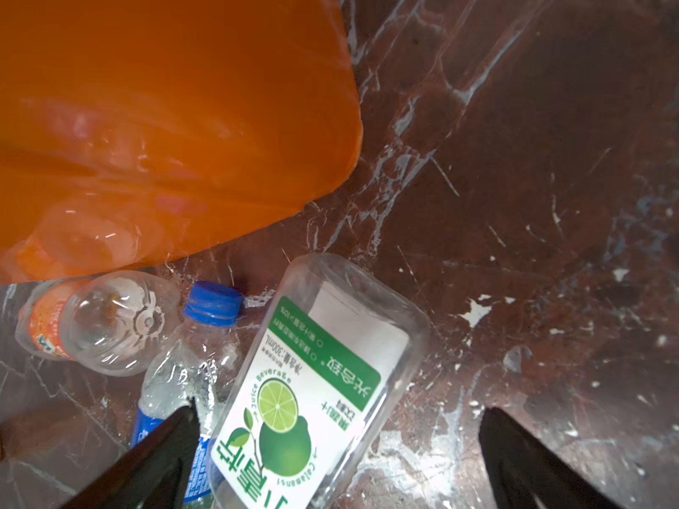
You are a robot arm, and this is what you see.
Using depth, how far is the lime-label bottle located at (313, 387) from point (161, 123)? A rough figure will do. -> 10 centimetres
camera to the blue-label bottle located at (198, 352) distance pls
A rough figure will do. -> 16 centimetres
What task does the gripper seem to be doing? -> It seems to be picking up or sorting drink bottles next to an orange plastic sheet or bag.
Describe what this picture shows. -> Several plastic bottles, one with a green and white lime label, lie on a dark reddish-brown marbled surface beside a shiny orange plastic sheet or bag, with two dark gripper tips at the bottom.
Of the two, point (165, 75) and the lime-label bottle located at (313, 387), which one is farther back? -> the lime-label bottle located at (313, 387)
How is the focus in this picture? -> Mostly sharp, with the dark gripper tips blurry
